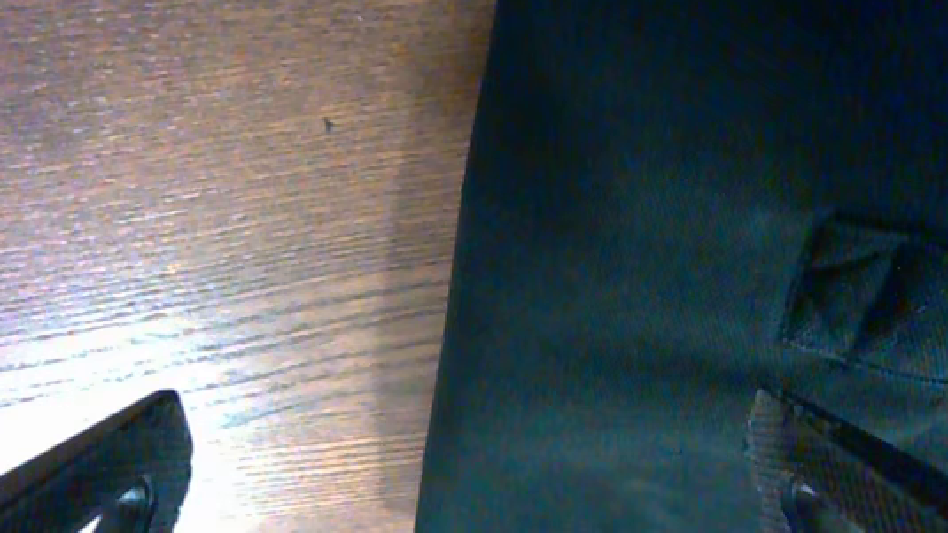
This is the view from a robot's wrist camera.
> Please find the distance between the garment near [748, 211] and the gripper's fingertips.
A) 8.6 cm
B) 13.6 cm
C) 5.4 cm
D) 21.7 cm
A
